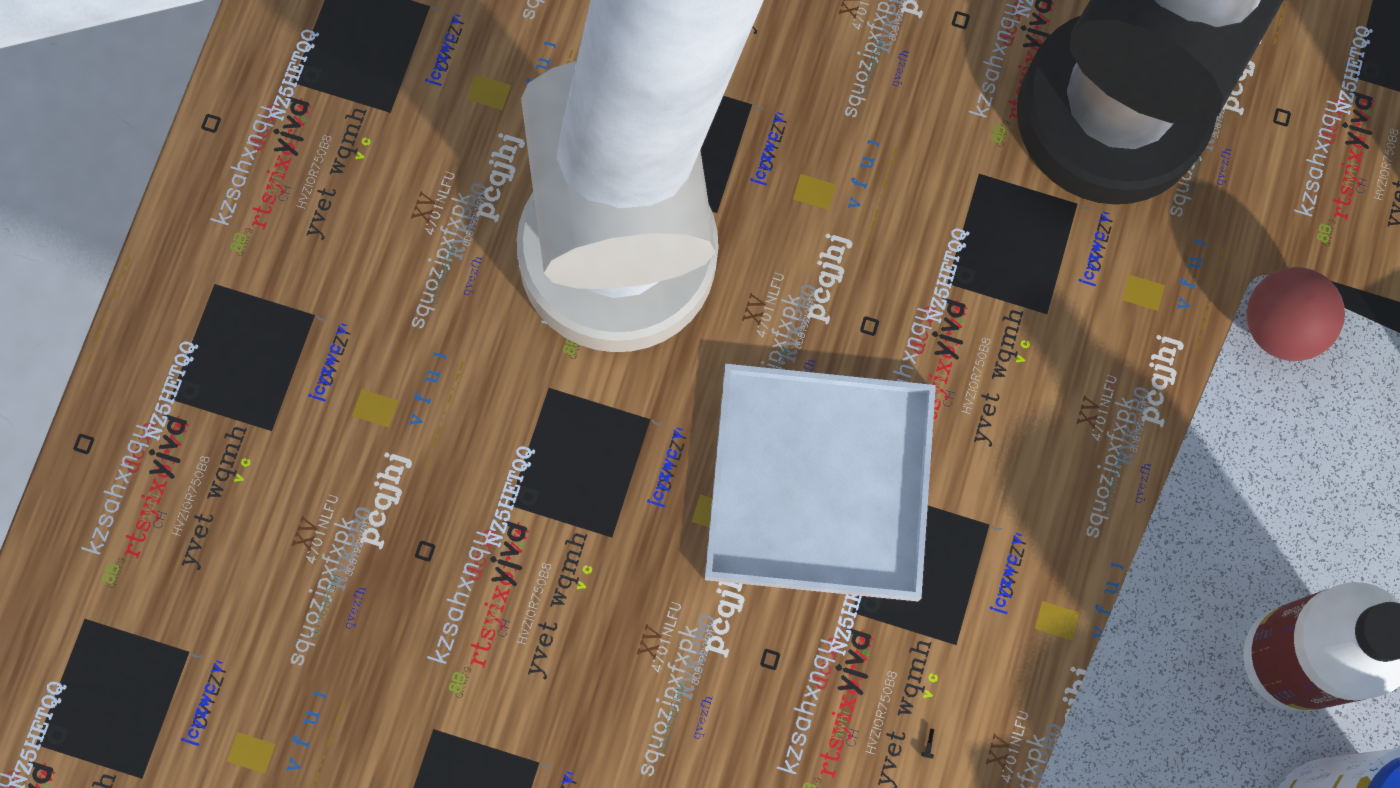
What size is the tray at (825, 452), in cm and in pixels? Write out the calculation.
Actual size ≈ 13.3 cm
Edge pixels: (812, 590), (833, 375)
Size in pixels = sqrt((833 - 812)^2 + (590 - 375)^2) = 216 px
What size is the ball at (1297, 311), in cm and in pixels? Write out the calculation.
Actual size ≈ 5.5 cm
Edge pixels: (1262, 347), (1329, 280)
Size in pixels = sqrt((1329 - 1262)^2 + (347 - 280)^2) = 95 px
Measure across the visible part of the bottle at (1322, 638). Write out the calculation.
Actual size ≈ 6.3 cm
Edge pixels: (1314, 593), (1336, 705)
Size in pixels = sqrt((1336 - 1314)^2 + (705 - 593)^2) = 114 px
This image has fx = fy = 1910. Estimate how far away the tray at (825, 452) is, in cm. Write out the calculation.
Depth = focal length * actual size / size in pixels = 1910 * 13.3 / 216 = 117.6 cm
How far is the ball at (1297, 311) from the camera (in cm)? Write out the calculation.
Depth = focal length * actual size / size in pixels = 1910 * 5.5 / 95 = 110.6 cm
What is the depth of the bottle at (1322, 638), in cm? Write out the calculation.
Depth = focal length * actual size / size in pixels = 1910 * 6.3 / 114 = 105.6 cm
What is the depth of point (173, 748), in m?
1.095
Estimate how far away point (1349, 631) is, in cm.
101.1
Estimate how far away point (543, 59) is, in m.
1.204
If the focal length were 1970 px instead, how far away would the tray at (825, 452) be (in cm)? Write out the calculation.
Depth = focal length * actual size / size in pixels = 1970 * 13.3 / 216 = 121.3 cm
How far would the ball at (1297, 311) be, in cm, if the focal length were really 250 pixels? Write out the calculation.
Depth = focal length * actual size / size in pixels = 250 * 5.5 / 95 = 14.5 cm
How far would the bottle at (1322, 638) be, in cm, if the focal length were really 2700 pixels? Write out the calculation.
Depth = focal length * actual size / size in pixels = 2700 * 6.3 / 114 = 149.2 cm
